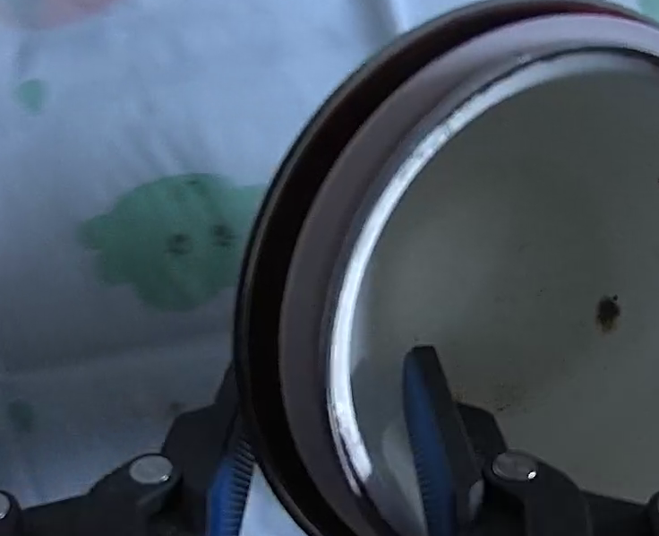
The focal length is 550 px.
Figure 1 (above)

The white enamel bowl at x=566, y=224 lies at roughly 12.0 centimetres from the camera.
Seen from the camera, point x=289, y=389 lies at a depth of 8.6 centimetres.
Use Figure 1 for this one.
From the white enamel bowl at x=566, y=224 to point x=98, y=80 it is 15.6 centimetres.
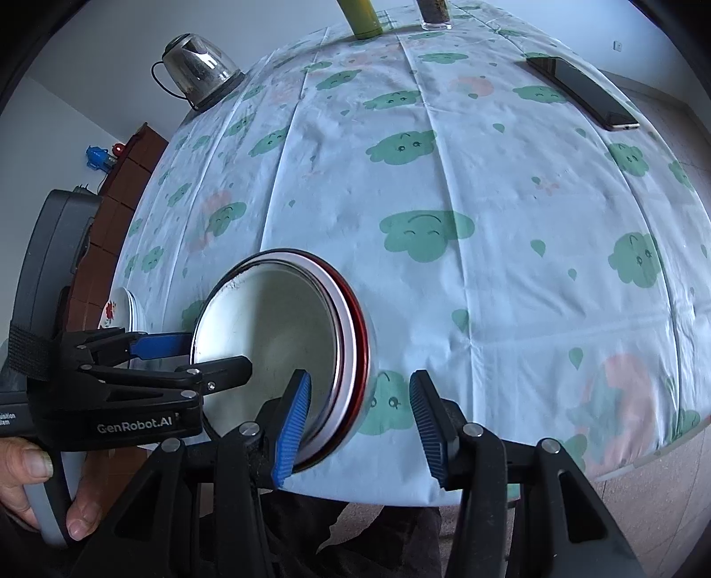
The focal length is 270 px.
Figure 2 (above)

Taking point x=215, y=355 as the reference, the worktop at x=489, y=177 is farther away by 2.6 centimetres.
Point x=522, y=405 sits 13.7 centimetres from the camera.
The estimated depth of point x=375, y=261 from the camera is 19.7 centimetres.
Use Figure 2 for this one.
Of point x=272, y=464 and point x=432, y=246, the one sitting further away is point x=432, y=246.
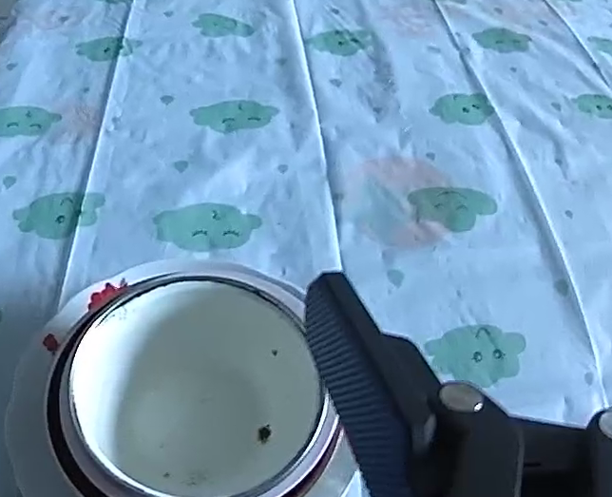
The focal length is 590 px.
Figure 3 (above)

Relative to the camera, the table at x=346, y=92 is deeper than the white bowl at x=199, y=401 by 23.0 centimetres.
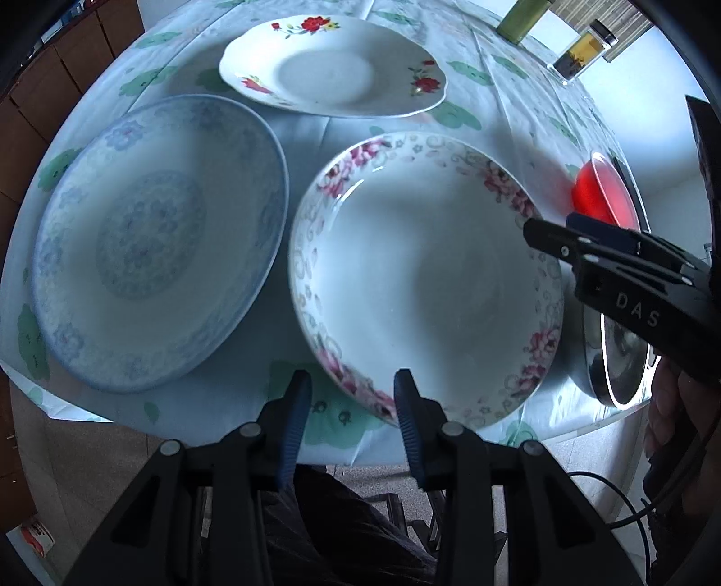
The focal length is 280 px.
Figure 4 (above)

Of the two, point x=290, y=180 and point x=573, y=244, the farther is point x=290, y=180.
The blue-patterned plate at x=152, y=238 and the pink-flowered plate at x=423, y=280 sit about 16.2 centimetres from each other.
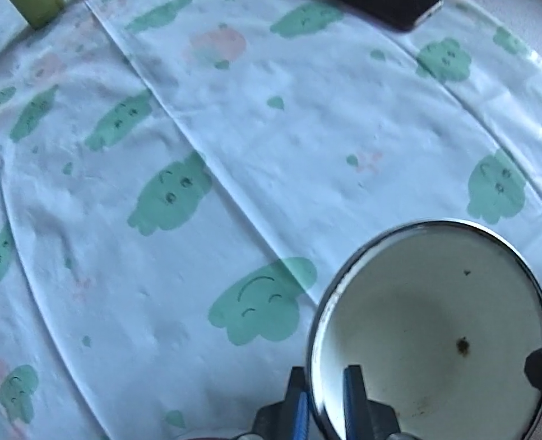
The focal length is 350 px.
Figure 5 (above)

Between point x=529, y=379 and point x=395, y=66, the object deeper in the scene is point x=395, y=66.
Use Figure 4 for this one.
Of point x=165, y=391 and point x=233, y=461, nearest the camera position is point x=233, y=461.
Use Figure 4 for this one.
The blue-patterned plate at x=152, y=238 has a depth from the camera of 12.6 centimetres.
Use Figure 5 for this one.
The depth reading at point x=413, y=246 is 13.0 centimetres.
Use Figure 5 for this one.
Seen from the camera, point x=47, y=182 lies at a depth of 25.4 centimetres.
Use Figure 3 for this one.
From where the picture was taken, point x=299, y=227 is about 40.9 centimetres away.
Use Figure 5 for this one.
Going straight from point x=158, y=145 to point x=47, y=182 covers 11.3 centimetres.
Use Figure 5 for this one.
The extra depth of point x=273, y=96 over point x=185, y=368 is 5.0 centimetres.
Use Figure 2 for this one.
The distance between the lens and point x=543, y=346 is 14.1 centimetres.
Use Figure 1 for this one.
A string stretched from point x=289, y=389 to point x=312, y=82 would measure 12.3 centimetres.
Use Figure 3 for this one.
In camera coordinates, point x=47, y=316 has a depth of 34.2 centimetres.
